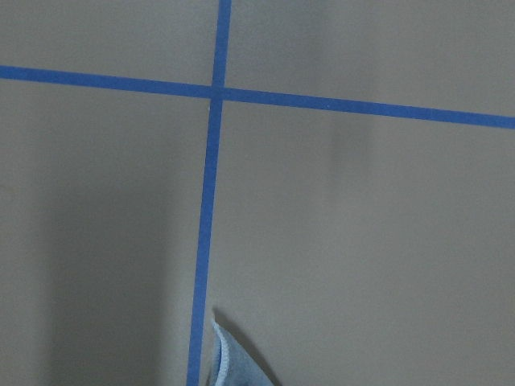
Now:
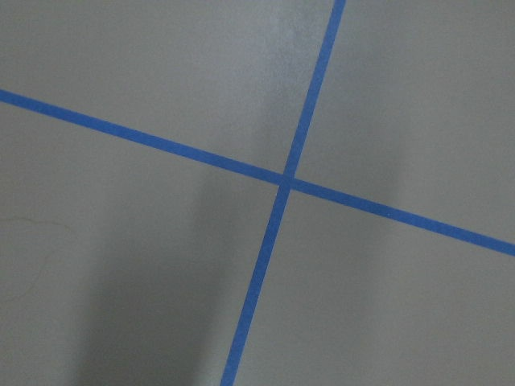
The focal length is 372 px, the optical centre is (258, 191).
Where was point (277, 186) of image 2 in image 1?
[208, 99]
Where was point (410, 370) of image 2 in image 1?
[372, 251]
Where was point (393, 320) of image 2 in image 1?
[348, 209]
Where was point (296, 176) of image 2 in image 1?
[226, 85]
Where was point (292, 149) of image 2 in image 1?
[216, 57]
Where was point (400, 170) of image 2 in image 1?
[333, 57]
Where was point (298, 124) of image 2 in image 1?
[217, 27]
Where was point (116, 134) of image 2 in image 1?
[26, 79]
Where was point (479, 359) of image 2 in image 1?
[436, 229]
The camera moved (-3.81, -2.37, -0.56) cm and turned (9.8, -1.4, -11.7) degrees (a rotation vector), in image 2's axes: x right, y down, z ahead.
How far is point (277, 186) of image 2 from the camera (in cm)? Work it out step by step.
Same point in image 1: (208, 99)
Lens distortion: small
With the camera's turn undone = (208, 99) rotated by (-9.8, 1.4, 11.7) degrees = (231, 157)
Shift in x = 231 - 277 = -46 px
Pixels from centre = 231 - 258 = -27 px
Depth = (focal length * move right - pixels from centre * move ahead) / shift = (372 * (-3.81) - (-27) * (-0.56)) / (-46) = (-1417.32 - 15.12) / (-46) = -1432.44 / (-46) = 31.1 cm
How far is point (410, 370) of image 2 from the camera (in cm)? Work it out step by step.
Same point in image 1: (372, 251)
Lens distortion: small
With the camera's turn undone = (372, 251) rotated by (-9.8, 1.4, 11.7) degrees = (366, 344)
Shift in x = 366 - 410 = -44 px
Pixels from centre = 366 - 258 = 108 px
Depth = (focal length * move right - pixels from centre * move ahead) / shift = (372 * (-3.81) - 108 * (-0.56)) / (-44) = (-1417.32 - (-60.48)) / (-44) = -1356.84 / (-44) = 30.8 cm
